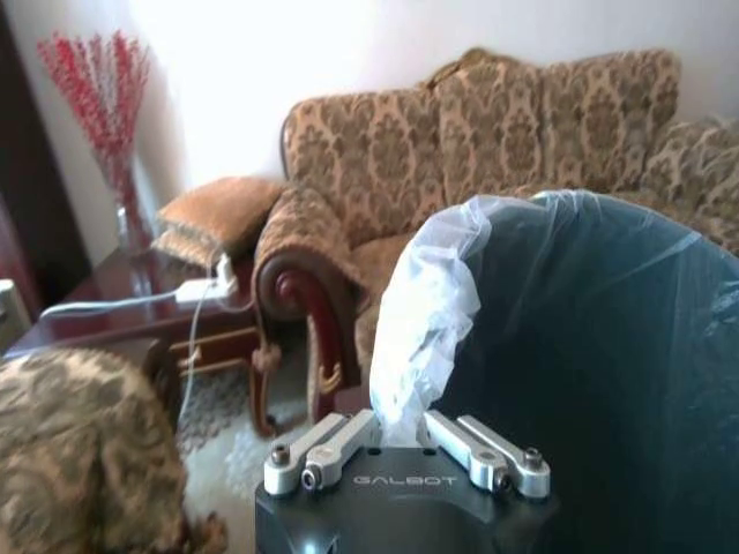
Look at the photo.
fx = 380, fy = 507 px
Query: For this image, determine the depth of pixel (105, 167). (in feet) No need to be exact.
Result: Approximately 6 feet.
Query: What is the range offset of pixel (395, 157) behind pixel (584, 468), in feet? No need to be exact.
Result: Around 5 feet, I think.
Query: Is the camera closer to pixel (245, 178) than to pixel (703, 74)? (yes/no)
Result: yes
